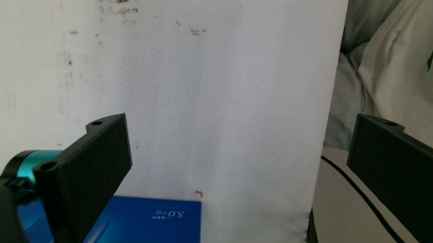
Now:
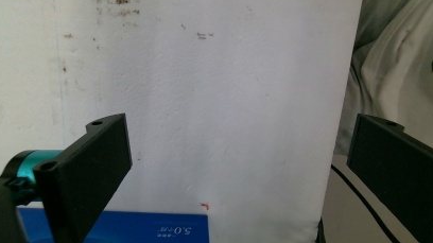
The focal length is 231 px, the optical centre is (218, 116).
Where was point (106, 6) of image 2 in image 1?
[108, 5]
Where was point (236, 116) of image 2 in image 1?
[227, 107]
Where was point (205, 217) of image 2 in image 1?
[198, 203]
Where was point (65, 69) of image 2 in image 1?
[70, 63]
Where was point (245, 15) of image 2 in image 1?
[236, 13]
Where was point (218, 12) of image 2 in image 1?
[210, 10]
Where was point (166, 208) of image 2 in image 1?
[161, 194]
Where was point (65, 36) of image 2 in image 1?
[71, 33]
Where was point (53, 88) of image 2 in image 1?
[60, 80]
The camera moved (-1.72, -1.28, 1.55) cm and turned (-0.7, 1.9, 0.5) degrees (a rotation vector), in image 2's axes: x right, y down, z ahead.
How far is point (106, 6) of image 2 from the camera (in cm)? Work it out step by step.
Match in image 1: (108, 5)
Lens distortion: small
Corrected for the turn = (108, 5) rotated by (0.7, -1.9, -0.5) degrees = (97, 1)
Disparity in x = 97 - 106 = -9 px, too small to triangulate
Depth by eye ~ 21.6 cm
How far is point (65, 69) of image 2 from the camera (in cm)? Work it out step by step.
Match in image 1: (70, 63)
Lens distortion: small
Corrected for the turn = (70, 63) rotated by (0.7, -1.9, -0.5) degrees = (58, 60)
Disparity in y = 60 - 69 = -9 px, too small to triangulate
Depth by eye ~ 22.4 cm
